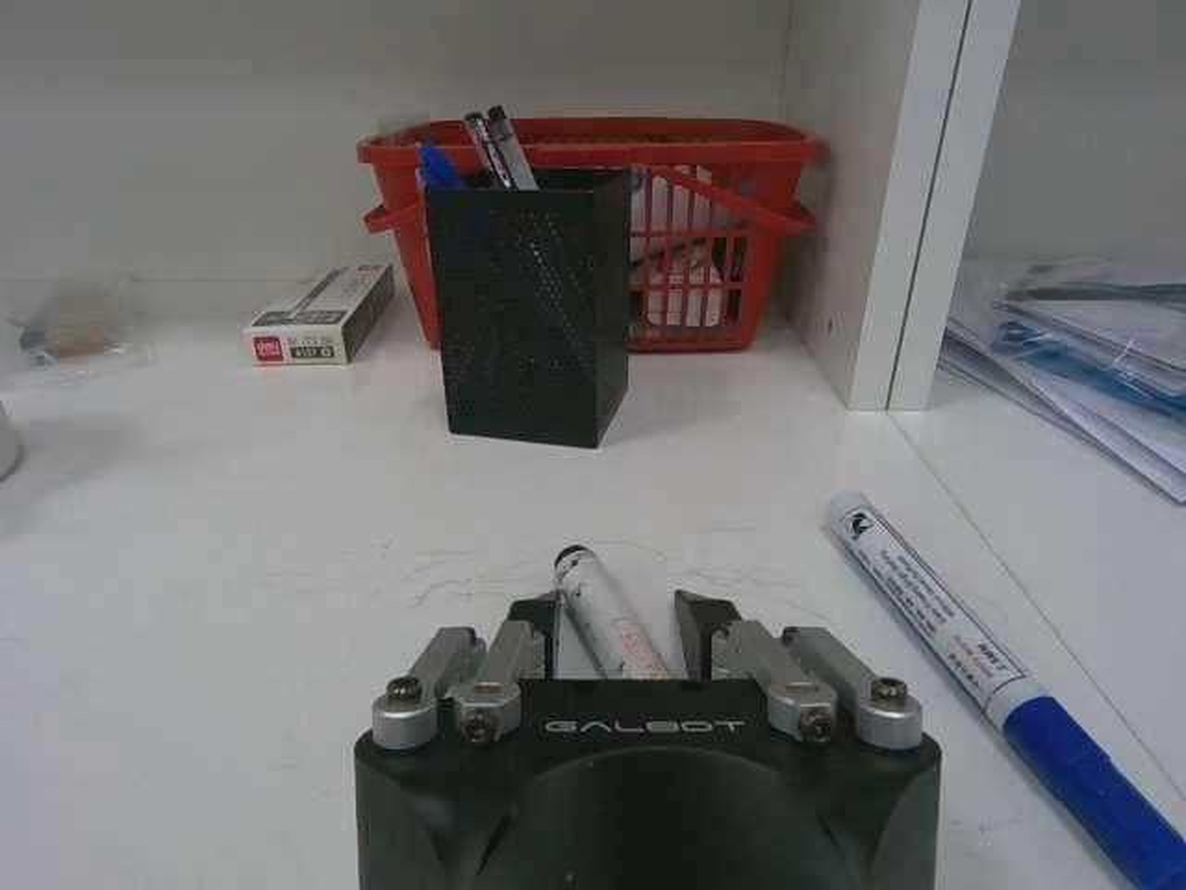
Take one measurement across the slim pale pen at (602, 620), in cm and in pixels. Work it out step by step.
Actual size: about 1.8 cm
Edge pixels: (579, 635), (630, 604)
Apparent size = sqrt((630 - 579)^2 + (635 - 604)^2) = 60 px
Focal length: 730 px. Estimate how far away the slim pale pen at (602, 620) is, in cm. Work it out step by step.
Depth = focal length * actual size / apparent size = 730 * 1.8 / 60 = 21.9 cm
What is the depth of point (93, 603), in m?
0.235
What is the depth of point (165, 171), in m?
0.542
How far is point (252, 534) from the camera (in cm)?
26.9
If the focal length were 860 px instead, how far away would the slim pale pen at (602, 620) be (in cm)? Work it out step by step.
Depth = focal length * actual size / apparent size = 860 * 1.8 / 60 = 25.8 cm
